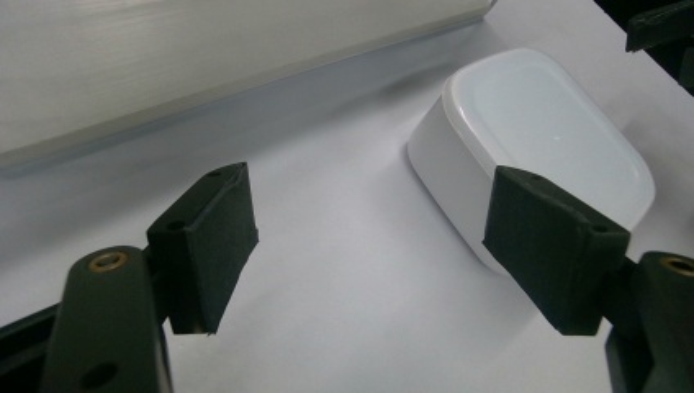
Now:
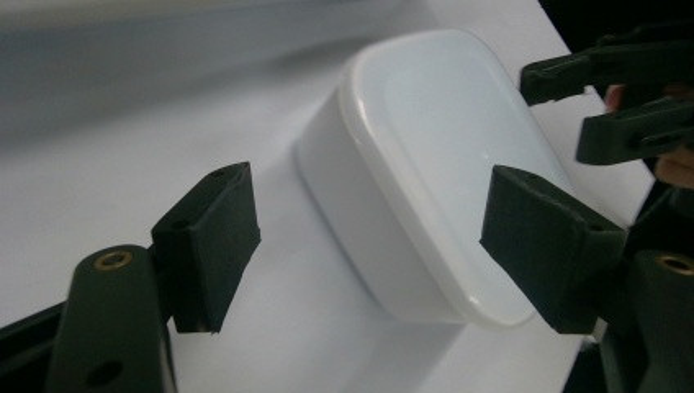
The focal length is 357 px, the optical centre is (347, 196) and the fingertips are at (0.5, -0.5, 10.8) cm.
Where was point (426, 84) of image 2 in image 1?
[506, 89]
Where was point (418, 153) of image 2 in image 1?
[505, 138]
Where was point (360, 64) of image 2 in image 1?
[457, 78]
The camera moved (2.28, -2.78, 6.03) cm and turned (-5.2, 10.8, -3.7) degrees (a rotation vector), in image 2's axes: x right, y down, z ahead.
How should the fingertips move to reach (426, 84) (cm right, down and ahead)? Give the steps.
Same point in image 1: (506, 89)
Lens distortion: small, but the parallax is too slight for a reliable depth
Depth: about 15.7 cm
Right of the camera = (x - centre x) * depth / focal length = (426 - 347) * 15.7 / 357 = 3.5 cm
Down from the camera = (y - centre y) * depth / focal length = (84 - 196) * 15.7 / 357 = -4.9 cm
From the fingertips = (right, down, depth) - fingertips = (3.5, -4.9, 15.7) - (0.5, -0.5, 10.8) = (3.0, -4.4, 4.9) cm
If I closed now, would that point be between the fingertips? no
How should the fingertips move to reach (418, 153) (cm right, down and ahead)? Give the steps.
Same point in image 1: (505, 138)
Lens distortion: small
Corrected for the turn = (505, 138) rotated by (5.2, -10.8, 3.7) degrees = (436, 117)
Parallax in y = 117 - 153 = -36 px
Pixels from centre = 117 - 196 = -79 px
Depth = (focal length * move down - pixels from centre * move ahead) / parallax = (357 * (-2.78) - (-79) * 6.03) / (-36) = (-992.46 - (-476.37)) / (-36) = -516.09 / (-36) = 14.3 cm
Right of the camera = (x - centre x) * depth / focal length = (418 - 347) * 14.3 / 357 = 2.8 cm
Down from the camera = (y - centre y) * depth / focal length = (153 - 196) * 14.3 / 357 = -1.7 cm
From the fingertips = (right, down, depth) - fingertips = (2.8, -1.7, 14.3) - (0.5, -0.5, 10.8) = (2.3, -1.2, 3.5) cm
If I closed now, would that point be between the fingertips? no
